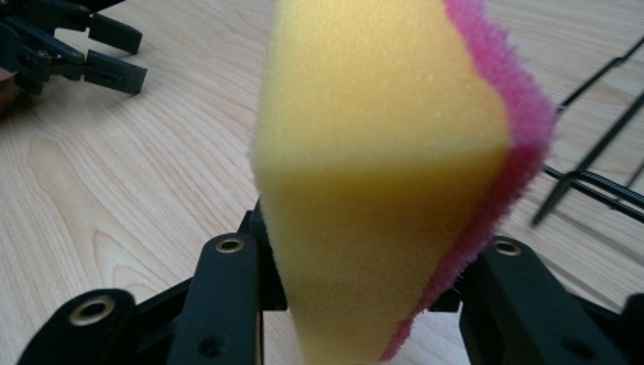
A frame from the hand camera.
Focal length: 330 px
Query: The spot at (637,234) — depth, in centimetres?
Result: 15.5
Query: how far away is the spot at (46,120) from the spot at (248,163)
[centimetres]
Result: 18.8
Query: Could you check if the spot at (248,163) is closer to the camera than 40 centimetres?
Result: yep
